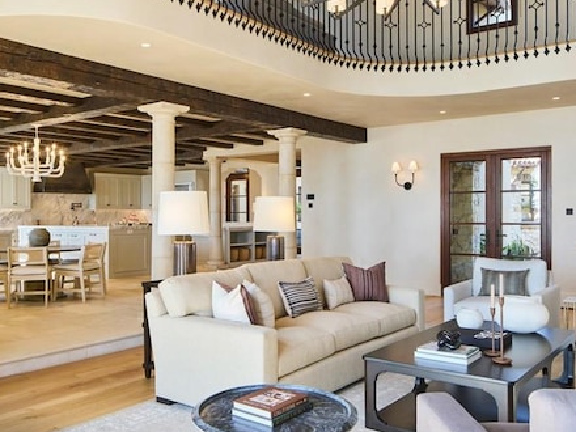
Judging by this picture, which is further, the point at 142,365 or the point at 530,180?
the point at 530,180

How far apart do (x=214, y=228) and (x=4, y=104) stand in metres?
6.21

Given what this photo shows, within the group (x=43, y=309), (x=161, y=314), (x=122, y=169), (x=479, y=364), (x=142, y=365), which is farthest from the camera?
(x=122, y=169)

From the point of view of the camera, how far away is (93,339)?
5.04 metres

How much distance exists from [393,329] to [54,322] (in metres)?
3.61

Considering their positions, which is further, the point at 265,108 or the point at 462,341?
the point at 265,108

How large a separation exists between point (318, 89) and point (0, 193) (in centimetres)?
859

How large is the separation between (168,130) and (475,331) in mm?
3794

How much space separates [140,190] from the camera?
15.4m

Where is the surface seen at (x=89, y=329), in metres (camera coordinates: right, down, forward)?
(-2.04, 1.16, 5.52)

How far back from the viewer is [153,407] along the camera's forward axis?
359 centimetres

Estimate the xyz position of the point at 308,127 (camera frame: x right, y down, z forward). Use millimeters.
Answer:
(280, -1264, 8054)

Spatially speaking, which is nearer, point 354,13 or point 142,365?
point 142,365

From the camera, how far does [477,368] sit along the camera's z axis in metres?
3.12

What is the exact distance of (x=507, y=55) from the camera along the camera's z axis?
21.7 ft

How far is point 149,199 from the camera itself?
1542 centimetres

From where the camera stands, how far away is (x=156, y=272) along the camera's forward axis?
19.8ft

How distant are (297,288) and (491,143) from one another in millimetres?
5138

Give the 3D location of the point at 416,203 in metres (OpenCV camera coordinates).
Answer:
(2.04, -0.19, 9.06)

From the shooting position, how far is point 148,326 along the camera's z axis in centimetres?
416

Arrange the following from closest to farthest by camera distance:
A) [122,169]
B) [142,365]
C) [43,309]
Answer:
[142,365], [43,309], [122,169]

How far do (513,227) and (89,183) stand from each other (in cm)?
969

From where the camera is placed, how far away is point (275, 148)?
35.8 feet
